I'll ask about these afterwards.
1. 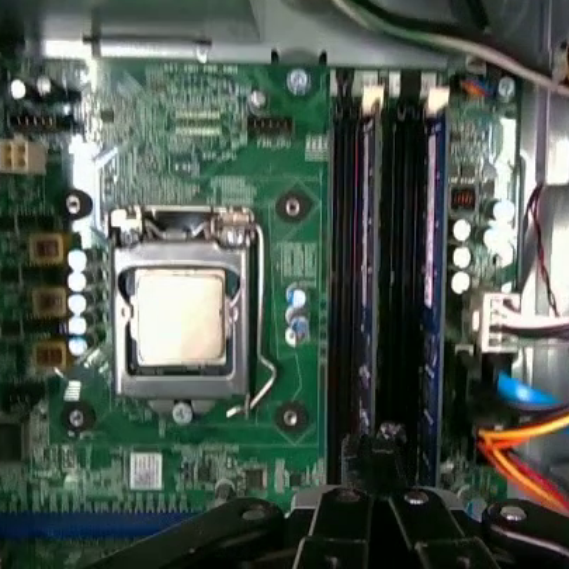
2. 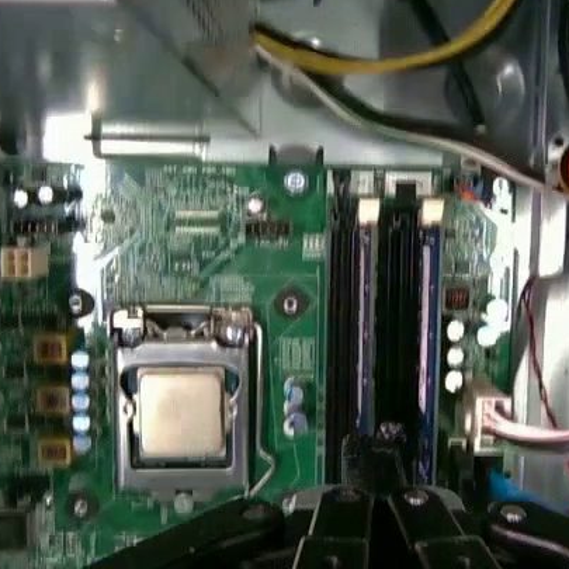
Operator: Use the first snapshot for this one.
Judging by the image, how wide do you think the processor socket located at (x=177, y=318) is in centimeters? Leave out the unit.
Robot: 3.1
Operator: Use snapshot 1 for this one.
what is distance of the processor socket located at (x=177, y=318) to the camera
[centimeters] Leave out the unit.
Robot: 19.0
